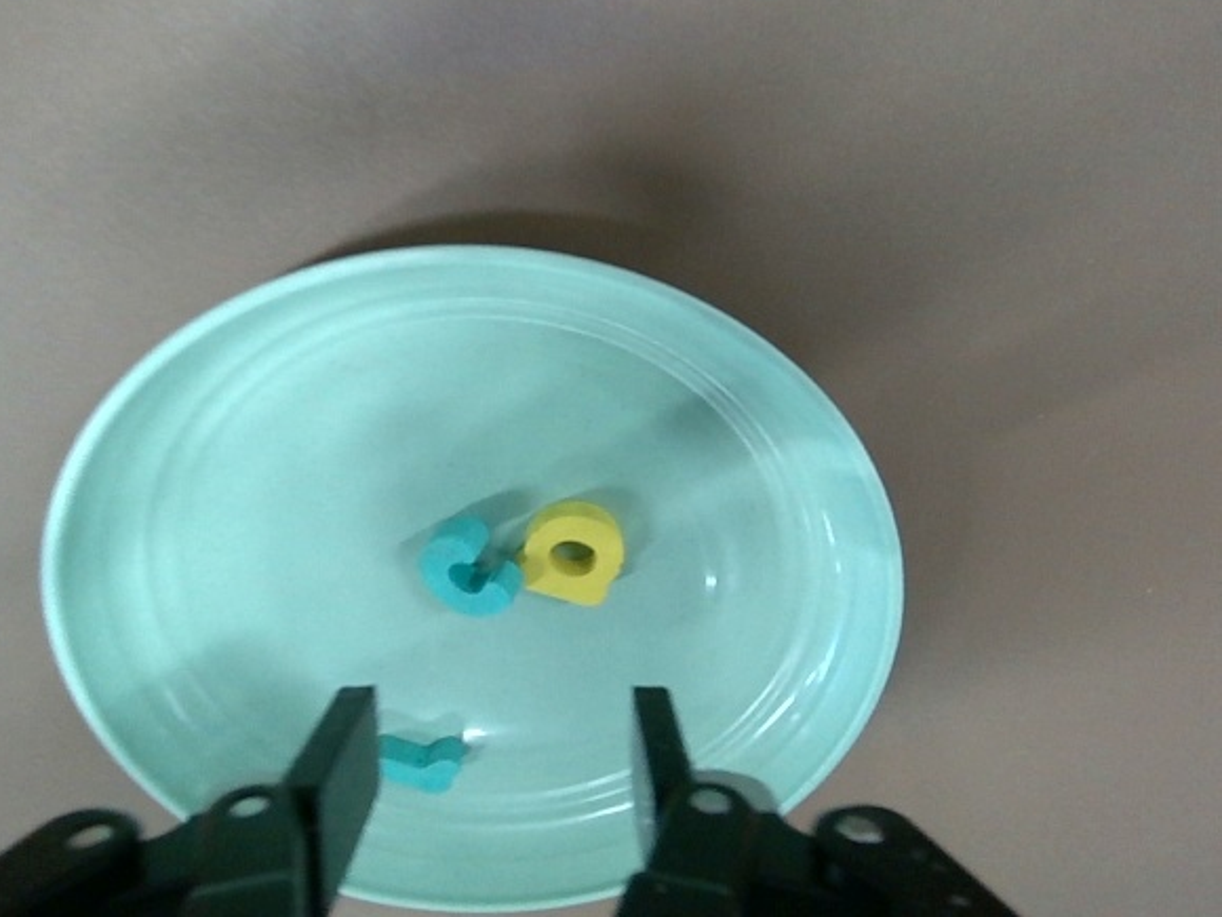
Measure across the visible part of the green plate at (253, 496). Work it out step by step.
True size ~ 18.9 cm
Opposite edges: (41, 579), (902, 579)
Size in the image = 902 - 41 = 861 px
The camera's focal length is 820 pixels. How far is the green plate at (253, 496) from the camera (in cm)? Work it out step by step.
Depth = focal length * true size / size in the image = 820 * 18.9 / 861 = 18.0 cm
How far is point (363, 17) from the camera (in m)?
0.152
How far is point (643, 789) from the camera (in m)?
0.134
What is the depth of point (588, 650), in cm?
21.7
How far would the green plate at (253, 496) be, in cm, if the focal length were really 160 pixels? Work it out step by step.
Depth = focal length * true size / size in the image = 160 * 18.9 / 861 = 3.5 cm
